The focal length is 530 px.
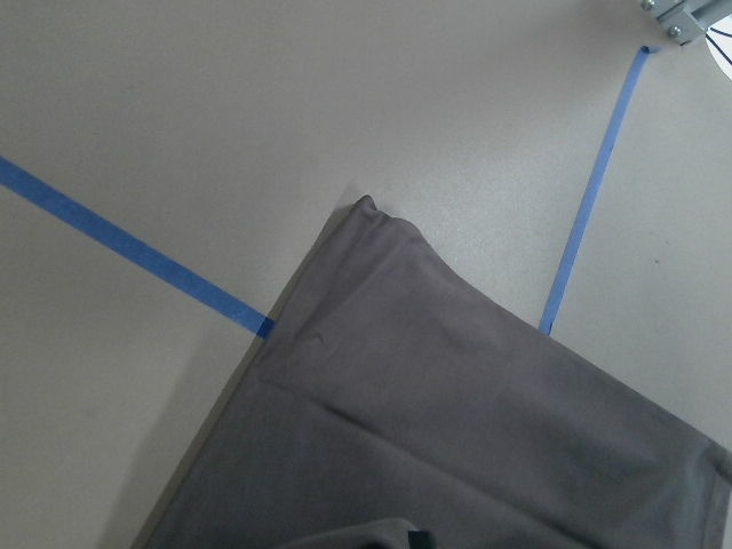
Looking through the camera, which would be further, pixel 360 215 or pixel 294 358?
pixel 360 215

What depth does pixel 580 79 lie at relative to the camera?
38.5 cm

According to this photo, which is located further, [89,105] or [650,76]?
[650,76]

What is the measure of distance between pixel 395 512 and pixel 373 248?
0.14 metres

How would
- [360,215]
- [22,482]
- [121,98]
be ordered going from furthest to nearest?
1. [360,215]
2. [121,98]
3. [22,482]

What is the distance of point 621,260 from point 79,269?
332mm

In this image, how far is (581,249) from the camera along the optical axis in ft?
1.16

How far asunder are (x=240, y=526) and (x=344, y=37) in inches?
10.39

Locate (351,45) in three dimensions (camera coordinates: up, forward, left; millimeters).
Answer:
(135, 309, 9)

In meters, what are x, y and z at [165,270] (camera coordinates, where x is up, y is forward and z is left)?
(0.003, 0.244, 0.092)

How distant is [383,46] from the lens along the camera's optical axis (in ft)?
1.04

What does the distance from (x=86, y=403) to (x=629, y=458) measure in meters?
0.31

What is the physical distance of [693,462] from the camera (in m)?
0.36

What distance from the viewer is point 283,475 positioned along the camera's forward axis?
0.25m

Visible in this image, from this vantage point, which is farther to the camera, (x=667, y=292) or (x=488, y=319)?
(x=667, y=292)

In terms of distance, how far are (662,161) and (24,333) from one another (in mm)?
429

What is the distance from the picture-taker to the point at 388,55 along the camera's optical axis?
31.8 cm

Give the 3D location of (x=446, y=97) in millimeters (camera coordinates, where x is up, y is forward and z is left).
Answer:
(112, 331, -50)

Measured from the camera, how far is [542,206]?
0.35 m

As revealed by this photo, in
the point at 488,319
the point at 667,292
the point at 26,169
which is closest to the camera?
the point at 26,169

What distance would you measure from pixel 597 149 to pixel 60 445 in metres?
0.37

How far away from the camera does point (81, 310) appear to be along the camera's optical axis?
22.7 centimetres

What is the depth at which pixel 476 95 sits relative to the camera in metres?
0.34
